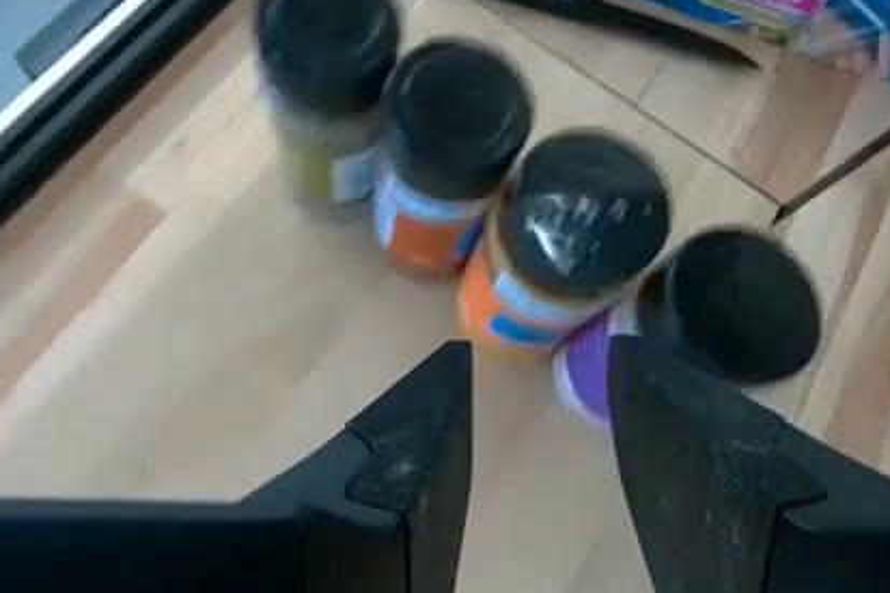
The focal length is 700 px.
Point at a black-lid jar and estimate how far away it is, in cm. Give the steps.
Location: (328, 33)
Opposite edges: (263, 85), (382, 85)
Apparent size = 382 - 263 = 119 px
True size: about 3.5 cm
Distance = focal length * true size / apparent size = 700 * 3.5 / 119 = 20.6 cm
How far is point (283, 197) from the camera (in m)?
0.291
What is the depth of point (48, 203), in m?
0.322
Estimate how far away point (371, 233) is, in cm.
29.1
